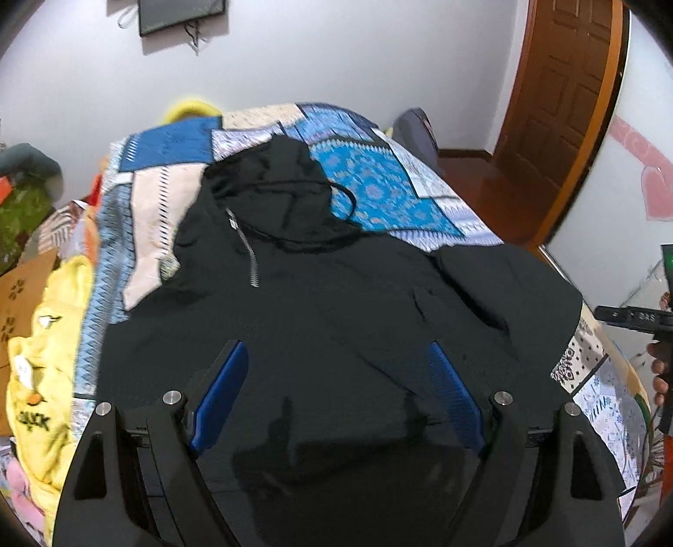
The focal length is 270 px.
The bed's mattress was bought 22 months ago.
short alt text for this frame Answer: Gripper over a black hooded top
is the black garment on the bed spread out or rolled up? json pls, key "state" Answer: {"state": "spread out"}
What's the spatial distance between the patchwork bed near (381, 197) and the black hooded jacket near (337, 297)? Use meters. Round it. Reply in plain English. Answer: Straight-line distance, the patchwork bed near (381, 197) to the black hooded jacket near (337, 297): 0.27 metres.
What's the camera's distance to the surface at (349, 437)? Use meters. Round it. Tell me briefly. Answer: The depth of the surface at (349, 437) is 0.18 metres.
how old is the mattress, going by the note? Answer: 22 months
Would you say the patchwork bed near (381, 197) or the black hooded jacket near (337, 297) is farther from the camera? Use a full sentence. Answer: Of the pair the patchwork bed near (381, 197) and the black hooded jacket near (337, 297), the one farther out is the patchwork bed.
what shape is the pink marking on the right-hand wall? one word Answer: heart
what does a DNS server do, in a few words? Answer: turns domain names into IP addresses
